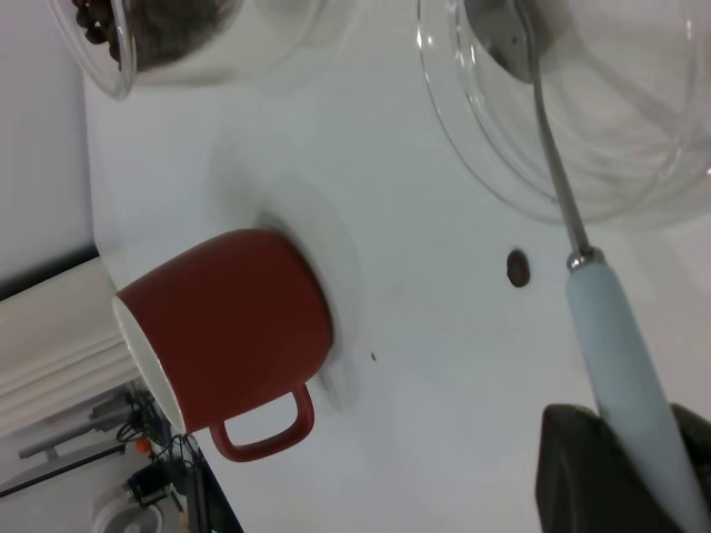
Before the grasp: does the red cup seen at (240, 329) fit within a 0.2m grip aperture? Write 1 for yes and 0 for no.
1

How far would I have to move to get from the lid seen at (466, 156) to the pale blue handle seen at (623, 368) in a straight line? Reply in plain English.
approx 0.11m

